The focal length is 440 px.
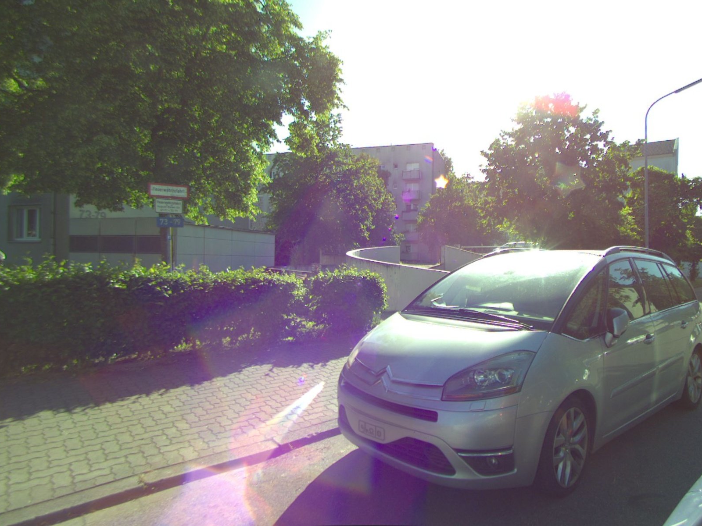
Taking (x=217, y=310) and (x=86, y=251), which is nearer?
(x=217, y=310)

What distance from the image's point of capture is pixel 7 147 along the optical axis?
890 centimetres

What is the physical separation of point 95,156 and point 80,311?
3.44 meters

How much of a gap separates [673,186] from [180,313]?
2808cm

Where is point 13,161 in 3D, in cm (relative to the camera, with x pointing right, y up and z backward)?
(-656, 190, -873)

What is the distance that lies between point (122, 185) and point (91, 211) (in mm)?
9565

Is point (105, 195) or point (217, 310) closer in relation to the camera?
point (217, 310)

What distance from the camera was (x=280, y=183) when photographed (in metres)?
26.2

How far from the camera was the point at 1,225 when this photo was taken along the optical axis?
54.2 ft

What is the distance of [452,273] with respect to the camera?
4.37 metres

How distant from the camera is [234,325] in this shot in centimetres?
665

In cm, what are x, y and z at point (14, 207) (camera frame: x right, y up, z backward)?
(-1235, 197, -1653)

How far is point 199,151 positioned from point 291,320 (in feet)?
12.8

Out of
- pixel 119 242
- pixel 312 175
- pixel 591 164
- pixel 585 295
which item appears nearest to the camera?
pixel 585 295

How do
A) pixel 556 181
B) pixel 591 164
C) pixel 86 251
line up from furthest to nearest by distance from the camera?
1. pixel 556 181
2. pixel 86 251
3. pixel 591 164

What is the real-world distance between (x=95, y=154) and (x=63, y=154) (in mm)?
766

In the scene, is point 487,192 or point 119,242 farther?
point 119,242

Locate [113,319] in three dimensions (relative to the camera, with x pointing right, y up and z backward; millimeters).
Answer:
(-2950, -677, -5560)

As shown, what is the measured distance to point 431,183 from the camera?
2356 inches

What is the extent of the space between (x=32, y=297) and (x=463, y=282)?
4.80m

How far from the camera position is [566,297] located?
3142mm

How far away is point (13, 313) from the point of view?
4.99 metres

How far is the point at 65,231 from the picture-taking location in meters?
15.3
